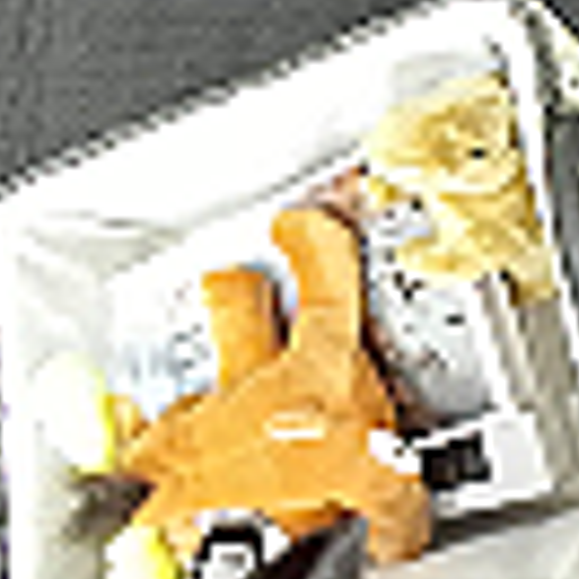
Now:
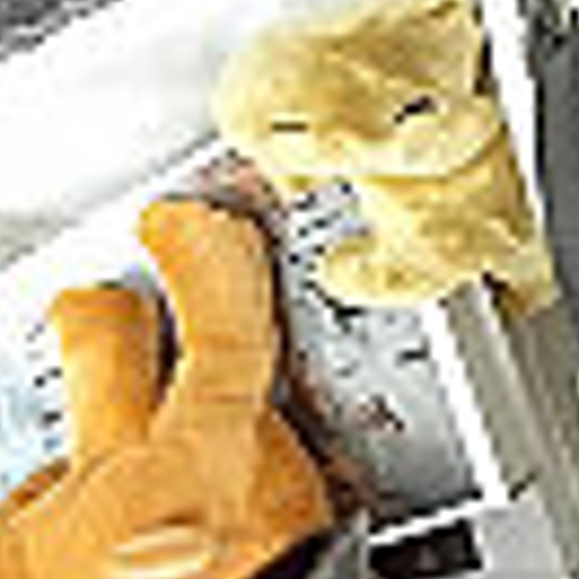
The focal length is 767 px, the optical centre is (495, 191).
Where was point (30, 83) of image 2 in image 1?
[217, 126]
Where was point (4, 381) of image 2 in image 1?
[143, 340]
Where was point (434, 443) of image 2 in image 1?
[464, 377]
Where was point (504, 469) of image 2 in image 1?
[511, 390]
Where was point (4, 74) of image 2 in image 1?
[198, 119]
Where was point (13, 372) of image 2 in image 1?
[151, 333]
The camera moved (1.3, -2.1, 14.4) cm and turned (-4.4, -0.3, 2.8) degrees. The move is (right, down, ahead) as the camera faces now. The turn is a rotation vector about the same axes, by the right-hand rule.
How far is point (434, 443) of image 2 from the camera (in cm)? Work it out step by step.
Match in image 1: (464, 377)
Lens distortion: small
Corrected for the turn = (464, 377) rotated by (4.4, 0.3, -2.8) degrees = (476, 317)
Parallax in y = 317 - 443 = -126 px
Pixels from centre = 317 - 191 = 126 px
Depth = (focal length * move down - pixels from centre * move ahead) / parallax = (767 * (-2.1) - 126 * 14.4) / (-126) = (-1610.7 - 1814.4) / (-126) = -3425.1 / (-126) = 27.2 cm
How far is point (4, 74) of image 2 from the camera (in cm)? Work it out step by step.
Match in image 1: (198, 119)
Lens distortion: small
Corrected for the turn = (198, 119) rotated by (4.4, 0.3, -2.8) degrees = (195, 74)
Parallax in x = 195 - 4 = 191 px
Pixels from centre = 195 - 495 = -300 px
Depth = (focal length * move right - pixels from centre * move ahead) / parallax = (767 * 1.3 - (-300) * 14.4) / 191 = (997.1 - (-4320)) / 191 = 5317.1 / 191 = 27.8 cm
